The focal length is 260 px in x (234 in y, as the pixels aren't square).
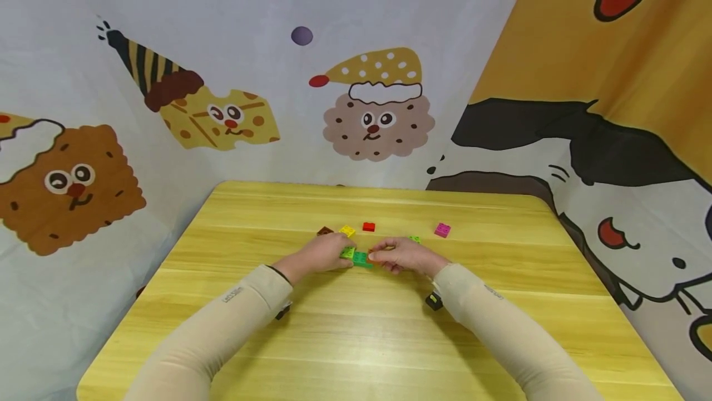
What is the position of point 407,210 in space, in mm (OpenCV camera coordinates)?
(156, 30, 758)

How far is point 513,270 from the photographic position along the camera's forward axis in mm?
614

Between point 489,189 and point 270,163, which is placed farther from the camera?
point 489,189

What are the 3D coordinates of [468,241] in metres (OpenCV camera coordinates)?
(0.300, 0.118, 0.684)

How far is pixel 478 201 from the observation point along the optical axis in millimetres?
806

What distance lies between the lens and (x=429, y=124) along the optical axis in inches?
24.30

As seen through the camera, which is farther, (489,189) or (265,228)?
(489,189)

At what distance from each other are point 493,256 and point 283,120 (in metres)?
0.63

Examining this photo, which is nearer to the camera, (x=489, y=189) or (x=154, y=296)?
(x=154, y=296)

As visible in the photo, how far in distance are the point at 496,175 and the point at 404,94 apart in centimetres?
42.5

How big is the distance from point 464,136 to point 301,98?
40.9 cm

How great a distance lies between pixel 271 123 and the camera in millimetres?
623

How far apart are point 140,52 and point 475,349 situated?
89.1 centimetres

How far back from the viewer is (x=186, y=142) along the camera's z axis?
65.7 cm

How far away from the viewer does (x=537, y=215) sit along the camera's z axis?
0.77 metres

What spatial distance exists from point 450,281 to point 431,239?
8.55 inches

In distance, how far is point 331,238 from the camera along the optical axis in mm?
548

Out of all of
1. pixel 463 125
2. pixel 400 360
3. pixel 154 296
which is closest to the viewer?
pixel 400 360

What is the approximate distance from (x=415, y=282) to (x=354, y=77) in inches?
19.44

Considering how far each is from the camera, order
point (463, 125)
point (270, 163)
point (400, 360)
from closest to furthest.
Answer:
point (400, 360) → point (463, 125) → point (270, 163)

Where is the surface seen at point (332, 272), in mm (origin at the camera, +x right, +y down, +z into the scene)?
(-47, 179, 586)

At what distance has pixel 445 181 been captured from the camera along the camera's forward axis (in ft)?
2.65

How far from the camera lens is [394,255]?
1.734ft
